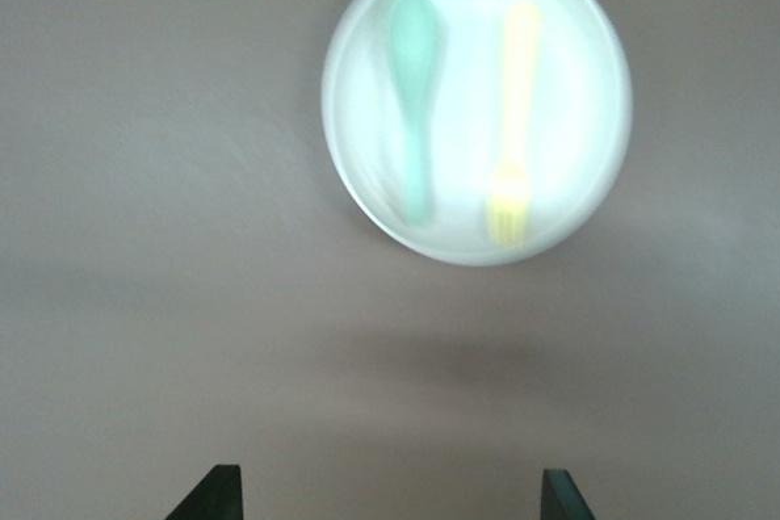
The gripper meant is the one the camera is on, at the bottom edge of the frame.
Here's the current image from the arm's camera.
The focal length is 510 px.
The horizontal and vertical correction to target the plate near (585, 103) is 4.8 in to the right and 7.3 in up.
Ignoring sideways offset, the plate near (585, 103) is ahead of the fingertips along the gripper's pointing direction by 8.1 in.
